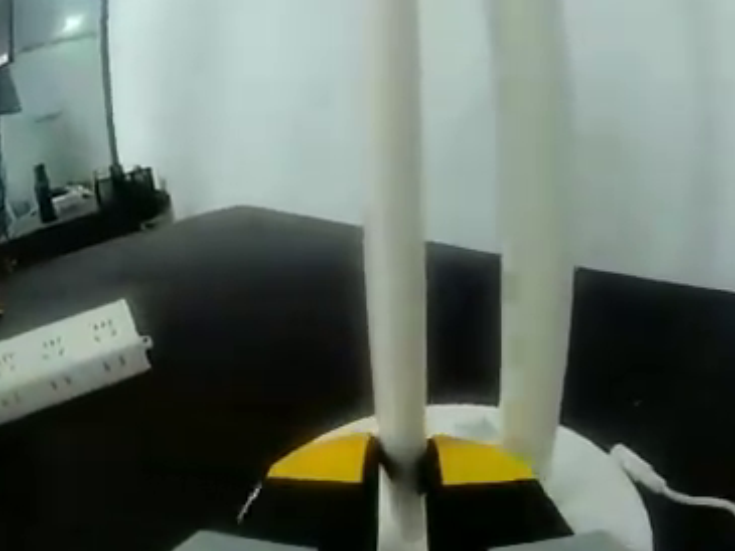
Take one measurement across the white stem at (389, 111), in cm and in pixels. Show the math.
Physical size ≈ 1.0 cm
Edge pixels: (368, 111), (419, 111)
Apparent size = 419 - 368 = 51 px
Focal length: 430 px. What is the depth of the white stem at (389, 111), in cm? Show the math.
Depth = focal length * physical size / apparent size = 430 * 1.0 / 51 = 8.4 cm
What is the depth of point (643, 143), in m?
0.30
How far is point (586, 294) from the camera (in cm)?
31.3
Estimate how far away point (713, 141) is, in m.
0.25
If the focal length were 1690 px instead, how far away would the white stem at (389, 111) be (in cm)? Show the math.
Depth = focal length * physical size / apparent size = 1690 * 1.0 / 51 = 33.1 cm
